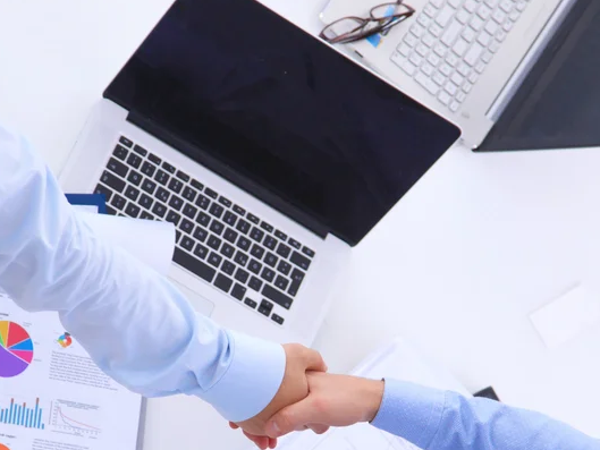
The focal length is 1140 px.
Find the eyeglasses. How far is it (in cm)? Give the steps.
Position in the image: (368, 25)
Endpoints: (322, 39), (413, 8)
Apparent size = sqrt((413 - 322)^2 + (39 - 8)^2) = 96 px
Real size: about 12.0 cm
Distance from the camera = focal length * real size / apparent size = 1140 * 12.0 / 96 = 142.5 cm
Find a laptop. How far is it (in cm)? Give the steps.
Position in the image: (252, 155)
Endpoints: (133, 53), (354, 244)
Apparent size = sqrt((354 - 133)^2 + (244 - 53)^2) = 292 px
Real size: about 34.4 cm
Distance from the camera = focal length * real size / apparent size = 1140 * 34.4 / 292 = 134.3 cm
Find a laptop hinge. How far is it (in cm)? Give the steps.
Position in the image: (229, 172)
Endpoints: (129, 113), (327, 234)
Apparent size = sqrt((327 - 129)^2 + (234 - 113)^2) = 232 px
Real size: about 28.0 cm
Distance from the camera = focal length * real size / apparent size = 1140 * 28.0 / 232 = 137.6 cm
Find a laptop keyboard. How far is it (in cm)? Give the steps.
Position in the image: (208, 231)
Endpoints: (108, 161), (296, 293)
Apparent size = sqrt((296 - 108)^2 + (293 - 161)^2) = 230 px
Real size: about 27.7 cm
Distance from the camera = focal length * real size / apparent size = 1140 * 27.7 / 230 = 137.3 cm
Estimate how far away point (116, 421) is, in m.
1.346
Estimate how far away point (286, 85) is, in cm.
125.1
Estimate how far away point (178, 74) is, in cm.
129.0
